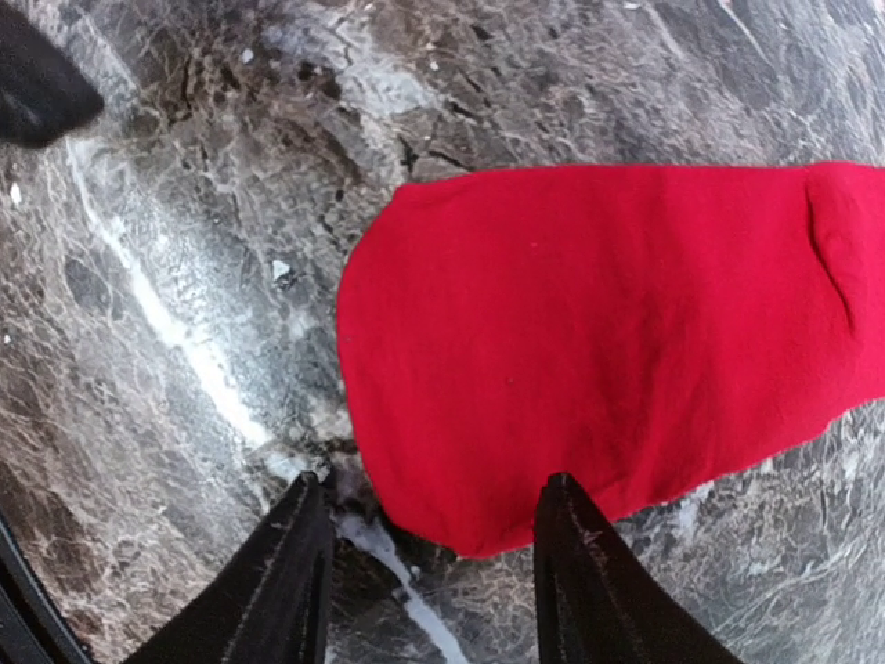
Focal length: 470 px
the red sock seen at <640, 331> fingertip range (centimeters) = 5.6
